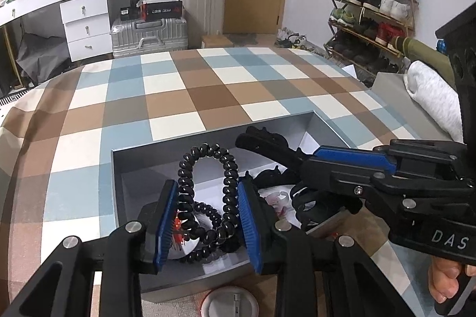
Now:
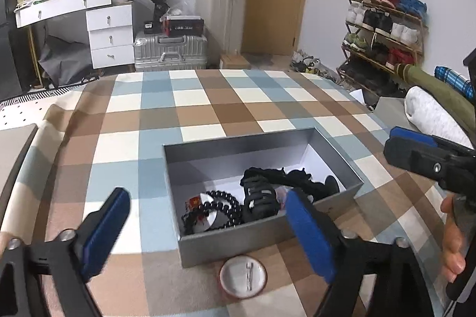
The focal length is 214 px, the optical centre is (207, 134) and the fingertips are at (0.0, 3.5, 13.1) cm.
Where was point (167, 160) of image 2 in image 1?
[117, 168]
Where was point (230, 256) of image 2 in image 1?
[213, 287]
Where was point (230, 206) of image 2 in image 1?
[210, 222]
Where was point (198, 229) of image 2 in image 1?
[174, 256]
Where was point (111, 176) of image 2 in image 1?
[70, 187]
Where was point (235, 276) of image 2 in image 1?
[220, 311]
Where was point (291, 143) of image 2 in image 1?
[285, 132]
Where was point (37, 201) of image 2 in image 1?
out of view
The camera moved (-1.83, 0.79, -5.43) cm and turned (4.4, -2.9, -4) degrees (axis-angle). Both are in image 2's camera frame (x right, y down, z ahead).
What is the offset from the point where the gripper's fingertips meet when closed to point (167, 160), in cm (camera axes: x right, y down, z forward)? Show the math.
Same point in image 1: (117, 168)
Lens distortion: small
Without the rotation = (117, 168) rotated by (-4.4, 2.9, 4) degrees = (126, 178)
Shift in x = 126 - 167 = -41 px
Pixels from centre = 126 - 207 = -81 px
Depth = (focal length * move right - pixels from centre * move ahead) / shift = (214 * (-1.83) - (-81) * (-5.43)) / (-41) = (-391.62 - 439.83) / (-41) = -831.45 / (-41) = 20.3 cm
Right of the camera = (x - centre x) * depth / focal length = (167 - 207) * 20.3 / 214 = -3.8 cm
Down from the camera = (y - centre y) * depth / focal length = (160 - 134) * 20.3 / 214 = 2.5 cm
From the fingertips = (right, down, depth) - fingertips = (-3.8, 2.5, 20.3) - (0.0, 3.5, 13.1) = (-3.8, -1.0, 7.2) cm
Between the fingers? no
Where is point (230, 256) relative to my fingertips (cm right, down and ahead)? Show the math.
Same point in image 1: (213, 287)
Lens distortion: too large to triangulate
Depth by eye ≈ 16.6 cm
Right of the camera ≈ 2.1 cm
Down from the camera ≈ 10.8 cm
From the fingertips = (right, down, depth) - fingertips = (2.1, 10.8, 16.6) - (0.0, 3.5, 13.1) = (2.1, 7.3, 3.5) cm
Between the fingers? no
